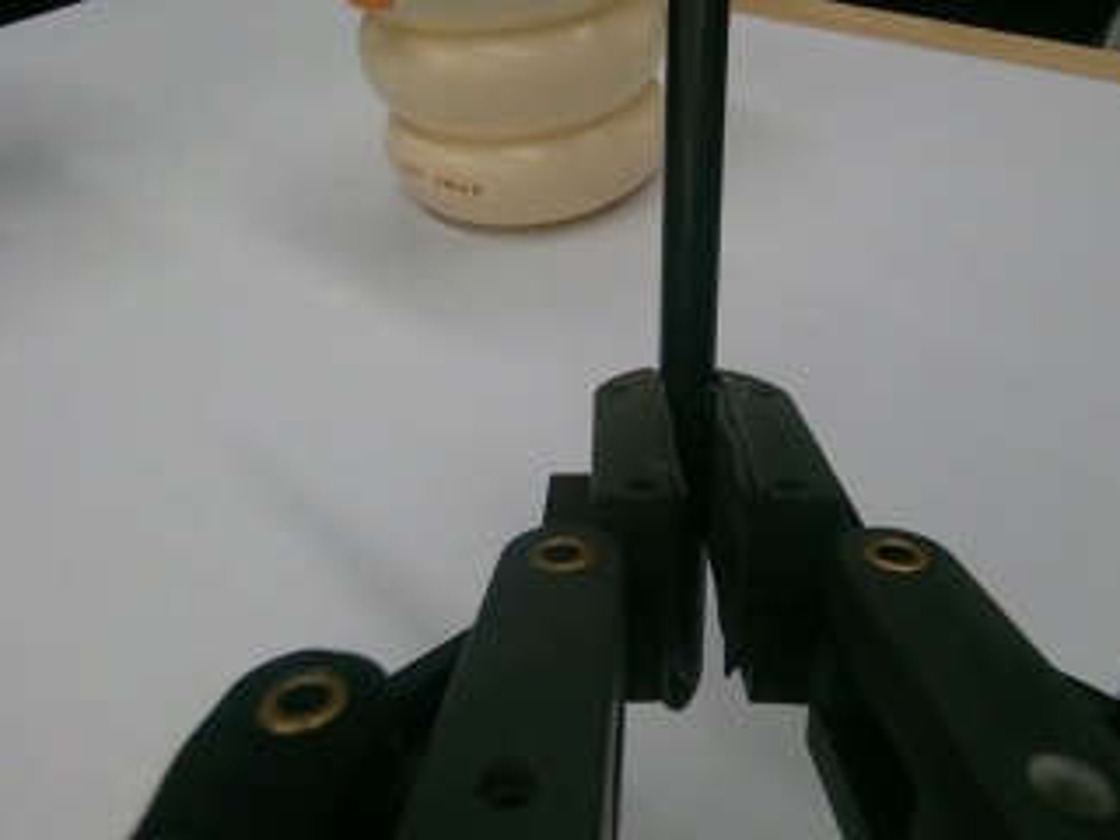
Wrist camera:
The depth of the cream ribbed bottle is 8.9 inches.
